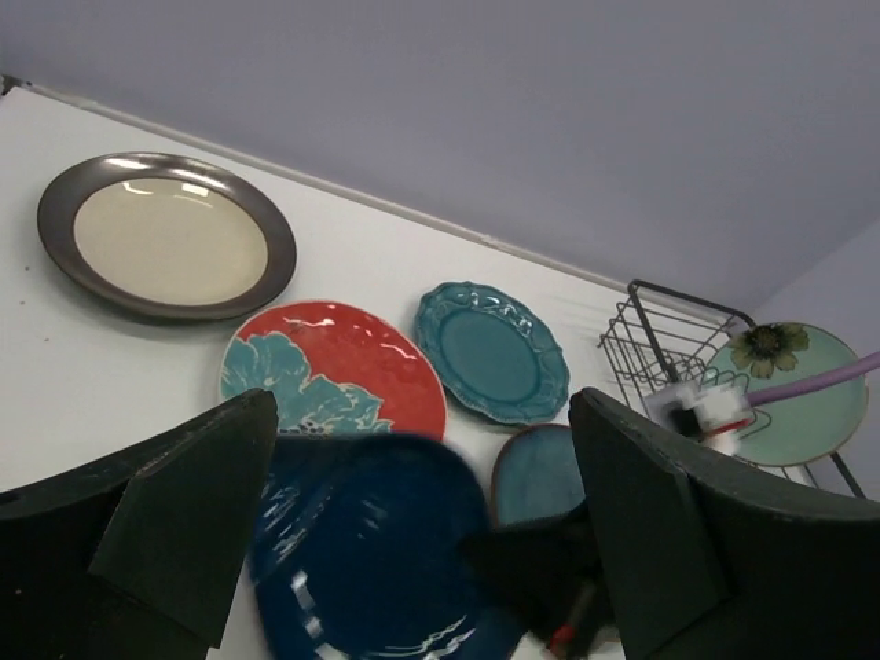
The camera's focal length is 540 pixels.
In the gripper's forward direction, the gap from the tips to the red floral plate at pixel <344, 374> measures 21.9 centimetres.
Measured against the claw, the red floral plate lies left.
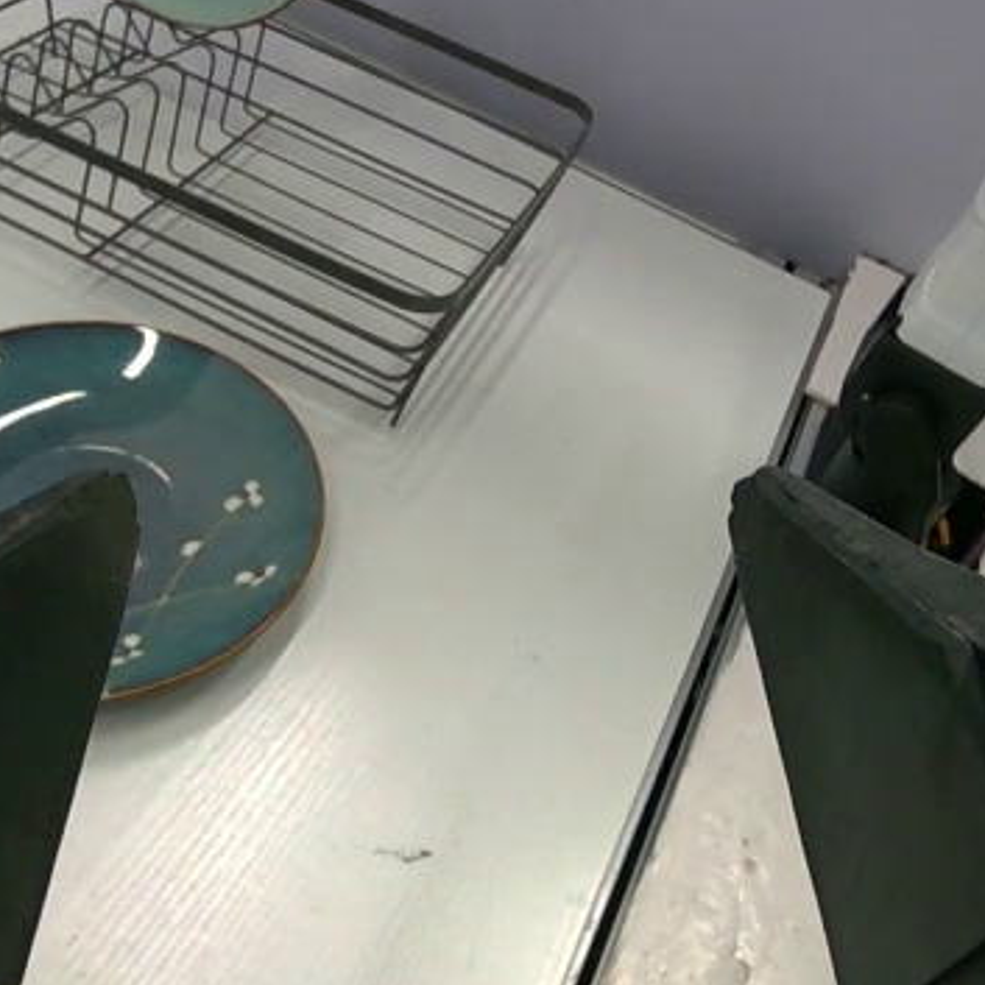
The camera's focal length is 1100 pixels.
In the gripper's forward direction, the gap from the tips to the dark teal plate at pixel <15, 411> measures 22.7 centimetres.
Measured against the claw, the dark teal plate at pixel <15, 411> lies left.
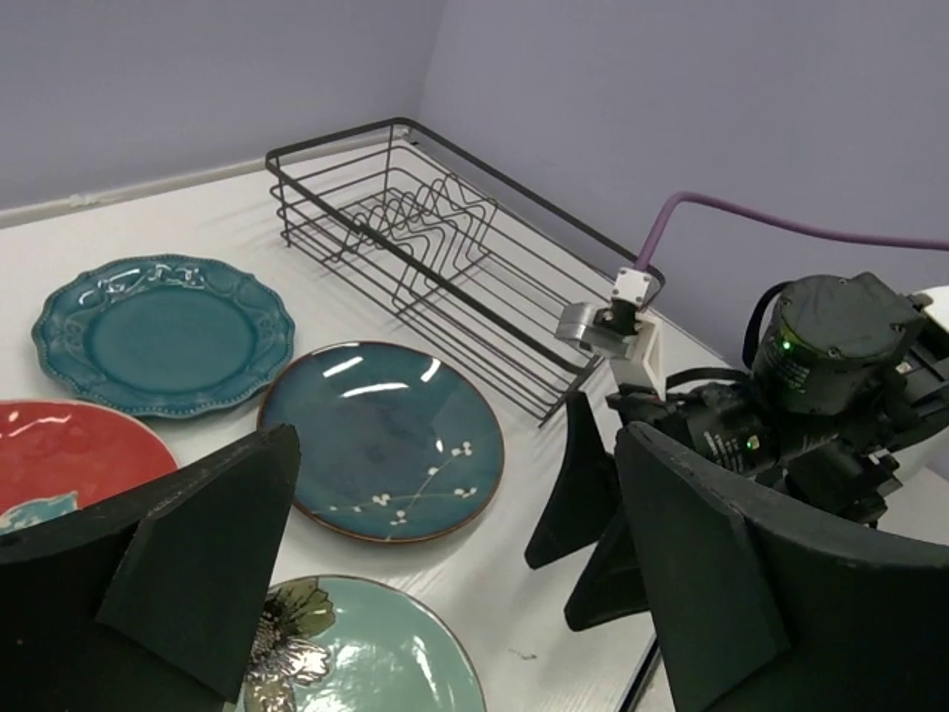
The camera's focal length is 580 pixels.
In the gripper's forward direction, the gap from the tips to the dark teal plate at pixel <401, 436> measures 20.0 centimetres.
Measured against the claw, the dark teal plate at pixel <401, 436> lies left.
